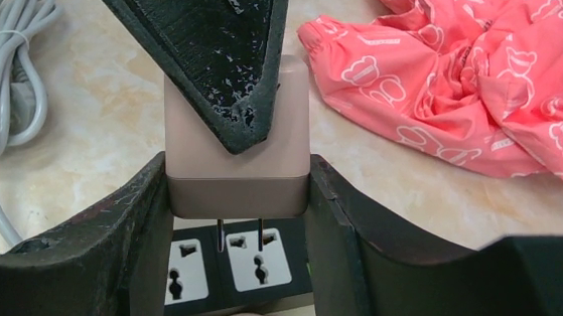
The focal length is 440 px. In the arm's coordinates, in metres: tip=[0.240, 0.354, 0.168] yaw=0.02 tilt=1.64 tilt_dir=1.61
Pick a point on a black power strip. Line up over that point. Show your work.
Black power strip: at (226, 300)
Spot straight below the gripper: (245, 162)
Offset right in the picture ≈ 0.018 m (measured in the arm's xy plane; from this camera angle, the point appears left of the landing spot)
Offset up in the picture ≈ -0.001 m
Picture right, in the arm's axes = (cos(yaw), sin(yaw)) = (cos(0.02), sin(0.02)) = (1.000, 0.020)
Picture up, in the arm's axes = (-sin(yaw), cos(yaw)) = (-0.020, 1.000)
Move = offset right · picture right + offset up · picture up = 0.018 · (1.000, 0.020) + (-0.001) · (-0.020, 1.000) = (0.018, -0.001) m
Goal = tip + move = (0.240, 0.354) + (0.018, -0.001) = (0.258, 0.353) m
Length of the move = √(0.018² + (-0.001)²) = 0.018 m
Lined up to begin with (within 0.02 m)? 0.018 < 0.02, so yes
